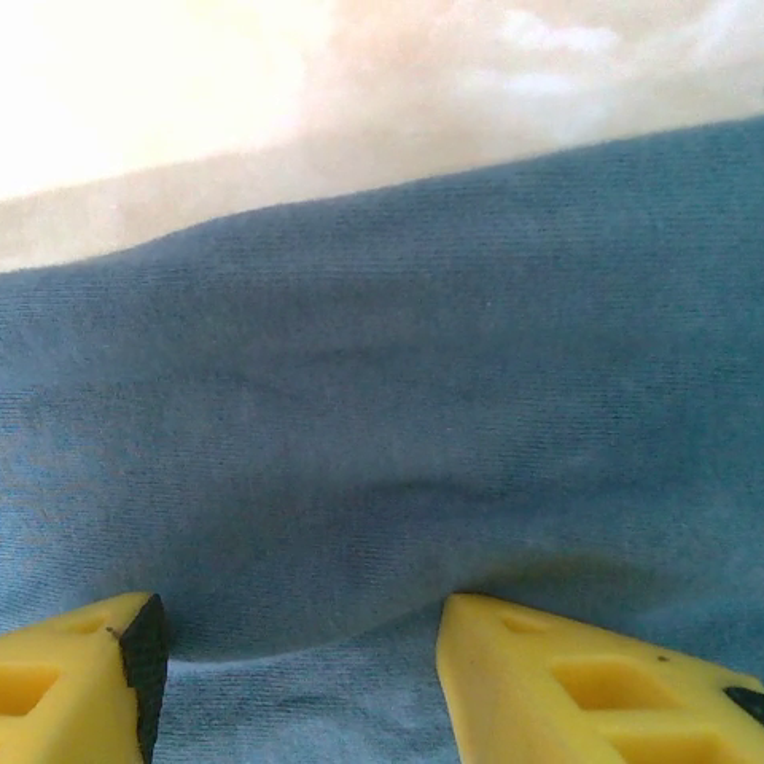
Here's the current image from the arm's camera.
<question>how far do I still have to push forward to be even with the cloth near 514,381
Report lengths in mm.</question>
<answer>That'd be 8 millimeters.</answer>
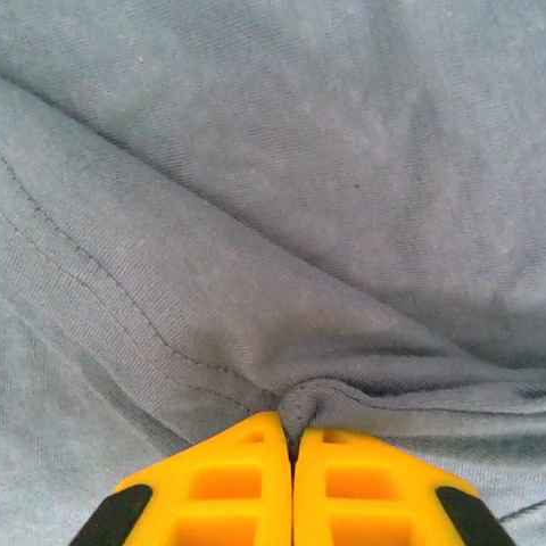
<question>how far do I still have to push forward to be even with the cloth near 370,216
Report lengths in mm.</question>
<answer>That'd be 17 millimeters.</answer>
